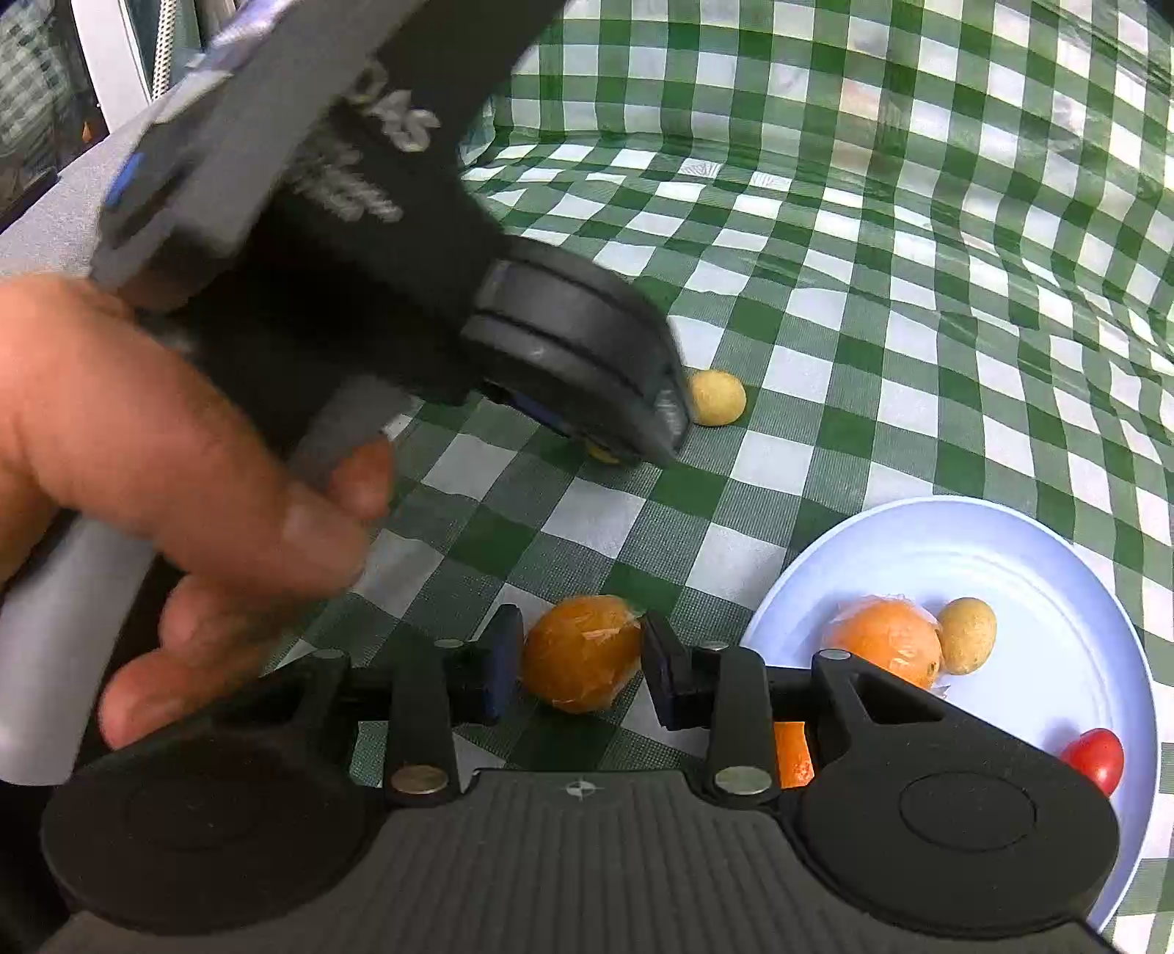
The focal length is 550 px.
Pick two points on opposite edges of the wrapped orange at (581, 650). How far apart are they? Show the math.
Physical size: about 3.3 cm
Opposite edges: (581, 595), (581, 714)
Apparent size = 714 - 595 = 119 px
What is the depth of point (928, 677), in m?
0.143
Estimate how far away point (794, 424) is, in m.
0.250
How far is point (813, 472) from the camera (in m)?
0.234
